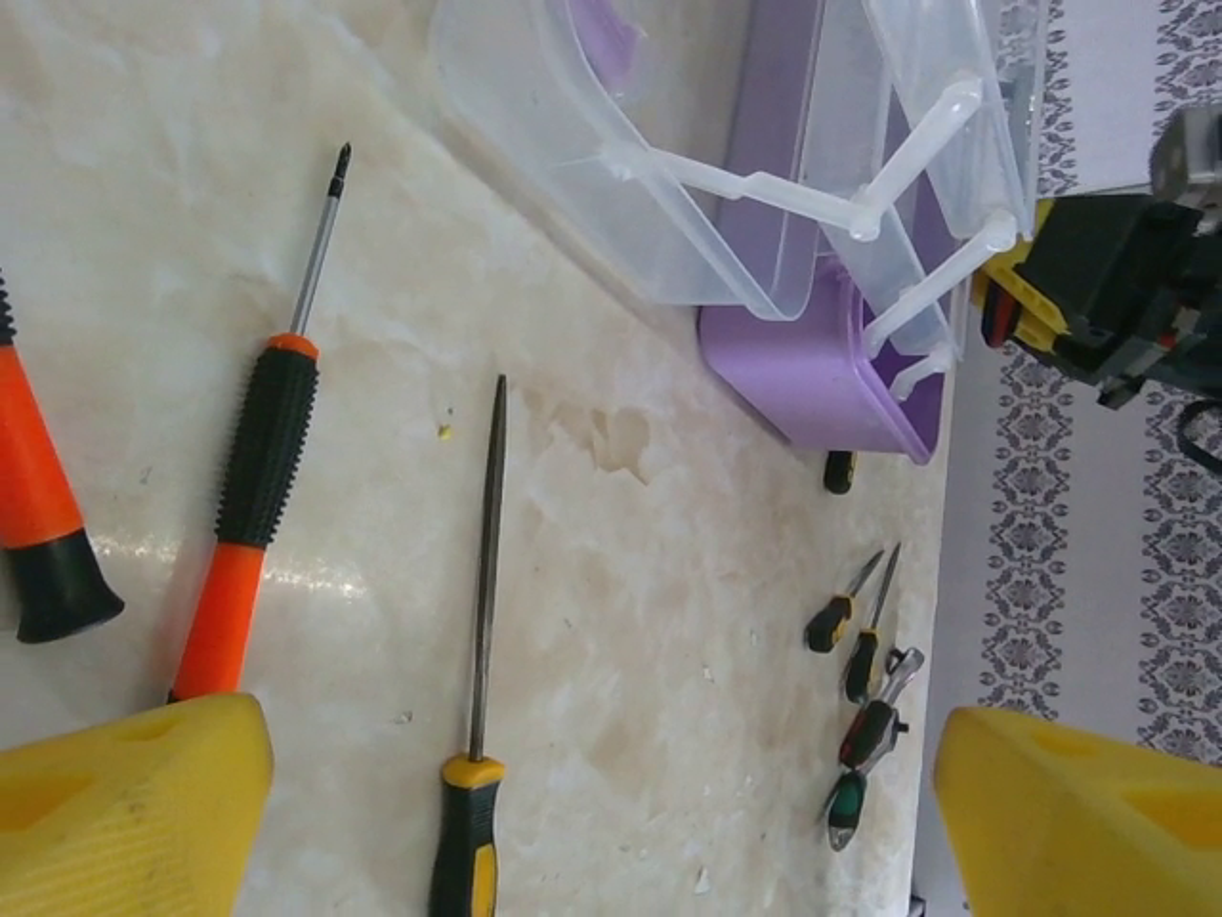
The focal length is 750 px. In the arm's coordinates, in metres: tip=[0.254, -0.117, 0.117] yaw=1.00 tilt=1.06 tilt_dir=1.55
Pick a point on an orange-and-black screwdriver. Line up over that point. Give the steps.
Orange-and-black screwdriver: pixel (254, 514)
Going straight down, the gripper lands at: (202, 641)
Error right in the picture ~ 0.009 m
Error up in the picture ~ 0.025 m
Picture right, in the arm's axes = (cos(yaw), sin(yaw)) = (cos(1.00), sin(1.00)) = (0.540, 0.841)
Picture up, in the arm's axes = (-sin(yaw), cos(yaw)) = (-0.841, 0.540)
Move = error right * picture right + error up * picture up = 0.009 * (0.540, 0.841) + 0.025 * (-0.841, 0.540) = (-0.016, 0.021) m
Target = tip + move = (0.254, -0.117) + (-0.016, 0.021) = (0.238, -0.096) m
Distance to move = sqrt((-0.016)**2 + 0.021**2) = 0.026 m
Lined up before the move (within 0.02 m)? 0.026 >= 0.02, so no
